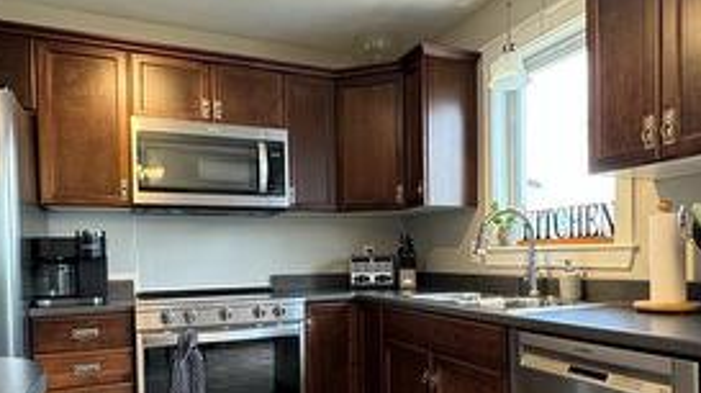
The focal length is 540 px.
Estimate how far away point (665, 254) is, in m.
1.763
